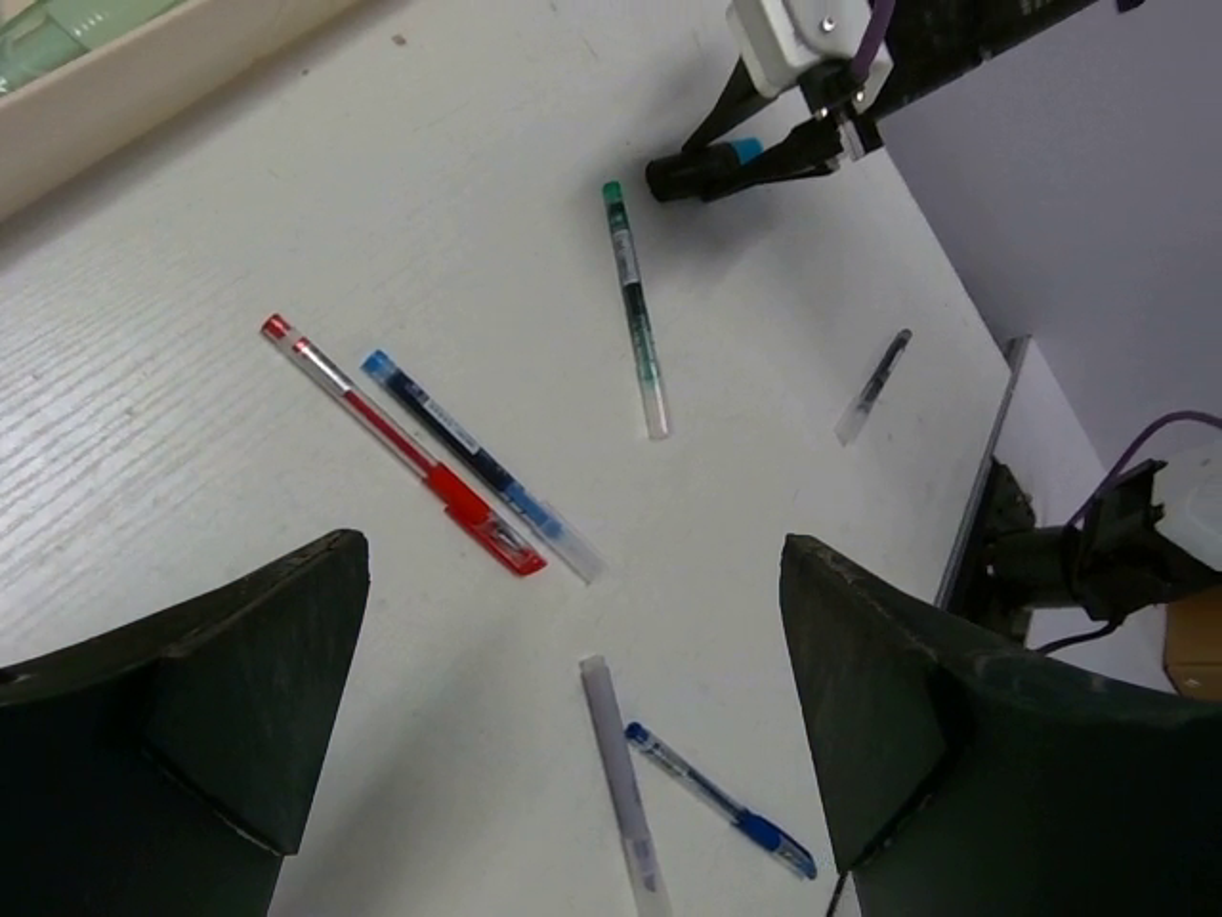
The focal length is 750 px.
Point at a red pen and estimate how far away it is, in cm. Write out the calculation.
Location: (468, 511)
Endpoints: (266, 321), (534, 571)
Size in the image = √((534 − 266)² + (571 − 321)²) = 367 px
Real size ≈ 14.7 cm
Depth = focal length × real size / size in the image = 750 × 14.7 / 367 = 30.0 cm
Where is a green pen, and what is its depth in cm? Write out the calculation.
Location: (613, 195)
Endpoints: (612, 181), (661, 438)
Size in the image = √((661 − 612)² + (438 − 181)²) = 262 px
Real size ≈ 14.3 cm
Depth = focal length × real size / size in the image = 750 × 14.3 / 262 = 40.9 cm
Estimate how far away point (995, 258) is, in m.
0.714
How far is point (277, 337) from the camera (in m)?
0.279
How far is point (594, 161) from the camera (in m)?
0.410
